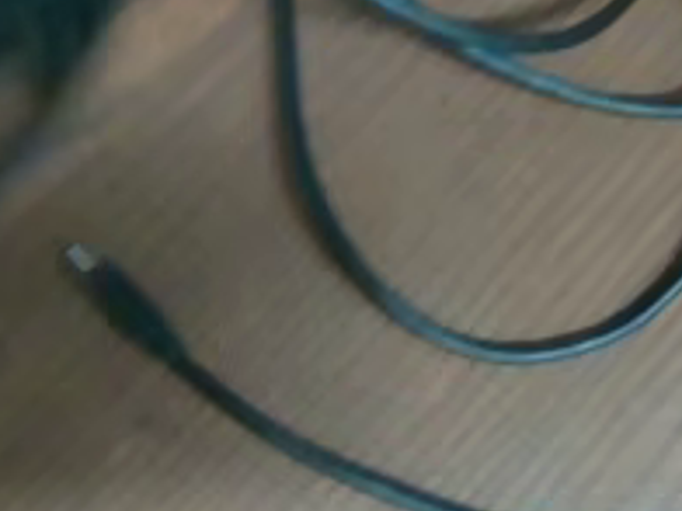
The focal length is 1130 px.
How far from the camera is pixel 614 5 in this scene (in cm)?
27.8

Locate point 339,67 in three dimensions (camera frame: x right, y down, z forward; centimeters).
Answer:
(0.1, -4.6, 29.0)

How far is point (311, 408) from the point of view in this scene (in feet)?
0.87

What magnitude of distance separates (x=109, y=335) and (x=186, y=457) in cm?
3.3

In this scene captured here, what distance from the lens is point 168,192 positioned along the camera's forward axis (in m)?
0.28

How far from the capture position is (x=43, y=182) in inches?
10.94

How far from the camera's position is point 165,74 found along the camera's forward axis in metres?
0.29

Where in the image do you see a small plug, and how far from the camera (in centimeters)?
(92, 265), 27.2 centimeters

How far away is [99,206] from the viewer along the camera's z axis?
277 millimetres

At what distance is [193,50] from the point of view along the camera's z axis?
0.29 m

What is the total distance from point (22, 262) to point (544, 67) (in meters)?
0.13

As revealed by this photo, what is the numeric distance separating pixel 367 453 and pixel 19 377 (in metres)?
0.08

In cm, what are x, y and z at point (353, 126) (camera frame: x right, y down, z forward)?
(0.4, -3.1, 28.6)

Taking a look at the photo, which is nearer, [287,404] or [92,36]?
[287,404]

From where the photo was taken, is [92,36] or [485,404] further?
[92,36]

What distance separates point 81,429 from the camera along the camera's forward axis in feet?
0.86

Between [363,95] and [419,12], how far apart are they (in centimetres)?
2.5
